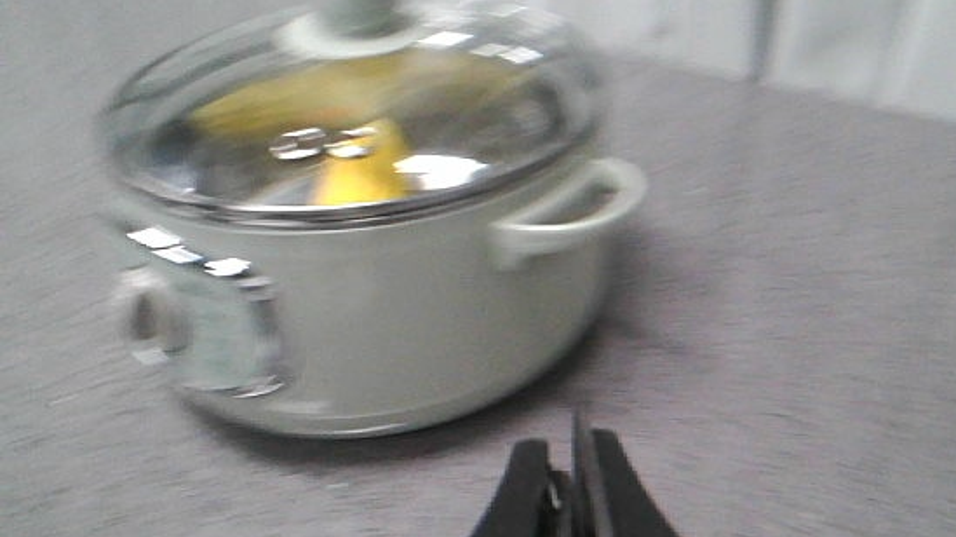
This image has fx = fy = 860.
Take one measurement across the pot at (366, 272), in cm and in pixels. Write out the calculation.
True span ≈ 23.5 cm
Edge pixels: (113, 303), (602, 105)
Apparent span = √((602 - 113)² + (303 - 105)²) = 528 px
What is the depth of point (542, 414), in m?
0.436
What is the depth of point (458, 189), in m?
0.345
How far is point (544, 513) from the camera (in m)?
0.092
